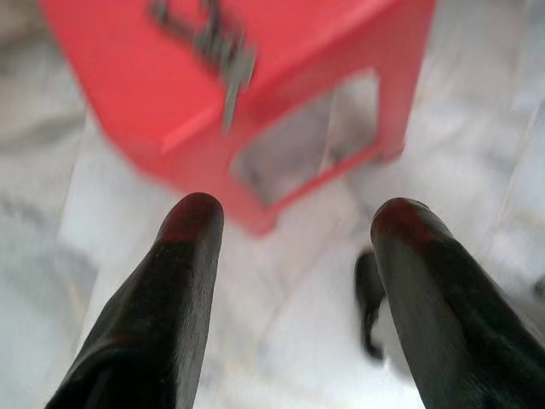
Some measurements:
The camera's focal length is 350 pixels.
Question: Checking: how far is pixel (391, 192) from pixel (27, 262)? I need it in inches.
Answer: roughly 31.9 inches

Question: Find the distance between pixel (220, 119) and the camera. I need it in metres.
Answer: roughly 0.236 metres

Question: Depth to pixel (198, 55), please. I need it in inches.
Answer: roughly 9.3 inches

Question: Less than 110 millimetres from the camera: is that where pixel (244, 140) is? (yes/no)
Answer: no

